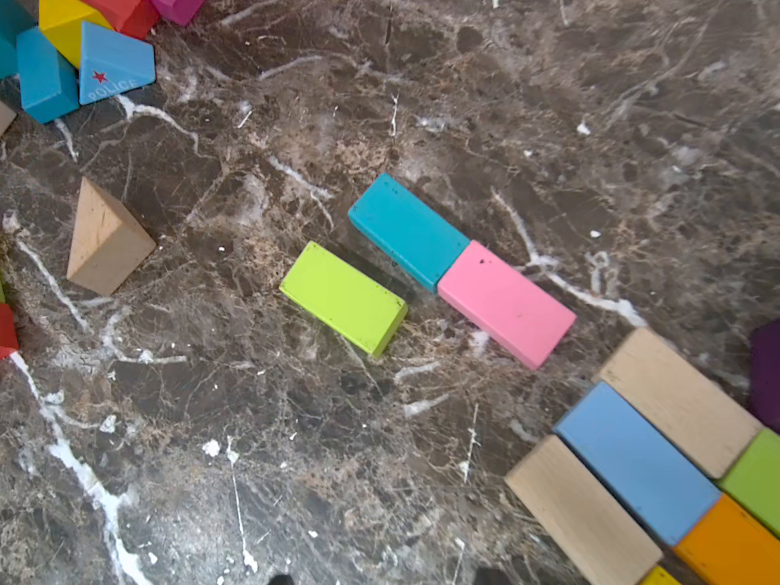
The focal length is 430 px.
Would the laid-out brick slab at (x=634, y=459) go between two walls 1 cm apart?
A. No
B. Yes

A. No

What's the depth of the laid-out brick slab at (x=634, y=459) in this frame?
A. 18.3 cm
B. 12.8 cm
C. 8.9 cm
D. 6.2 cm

A. 18.3 cm

